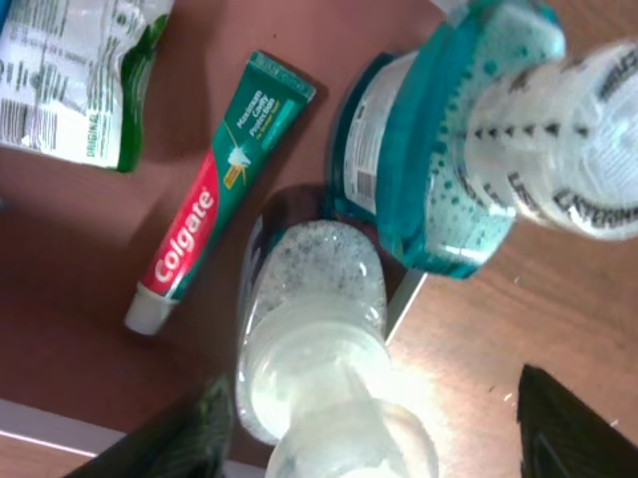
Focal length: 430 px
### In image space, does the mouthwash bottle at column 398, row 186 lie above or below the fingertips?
Above.

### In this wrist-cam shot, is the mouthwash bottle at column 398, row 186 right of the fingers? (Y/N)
Y.

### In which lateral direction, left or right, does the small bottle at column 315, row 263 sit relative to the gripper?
Left.

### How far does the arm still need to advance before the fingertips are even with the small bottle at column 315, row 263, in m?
0.054 meters.

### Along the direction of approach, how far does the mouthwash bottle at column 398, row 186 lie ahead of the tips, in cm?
3.6 centimeters.

